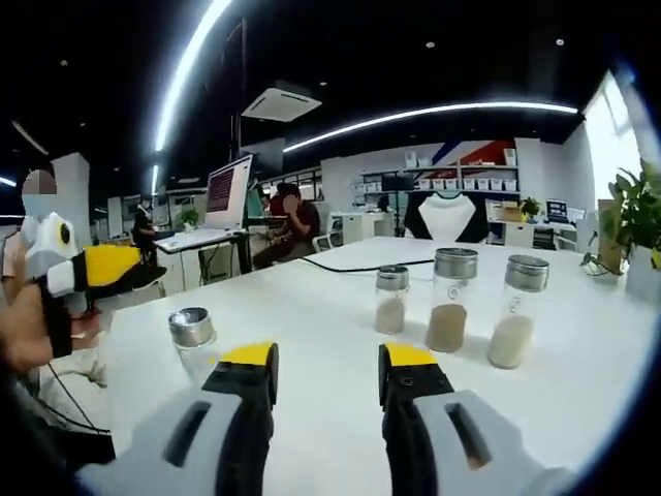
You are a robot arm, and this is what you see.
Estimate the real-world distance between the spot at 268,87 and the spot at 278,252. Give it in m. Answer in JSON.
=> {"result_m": 2.22}
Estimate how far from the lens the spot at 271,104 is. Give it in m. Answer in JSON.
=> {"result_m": 2.55}
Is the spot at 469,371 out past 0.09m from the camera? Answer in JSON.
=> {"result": true}
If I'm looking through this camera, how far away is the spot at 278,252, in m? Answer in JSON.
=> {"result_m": 2.08}
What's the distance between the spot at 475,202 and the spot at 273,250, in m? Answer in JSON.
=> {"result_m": 1.77}
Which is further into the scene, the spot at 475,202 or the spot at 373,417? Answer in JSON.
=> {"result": "spot at 475,202"}
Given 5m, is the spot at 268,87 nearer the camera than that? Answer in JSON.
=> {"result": true}
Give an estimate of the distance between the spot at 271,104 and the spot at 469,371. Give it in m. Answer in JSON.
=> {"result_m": 3.36}
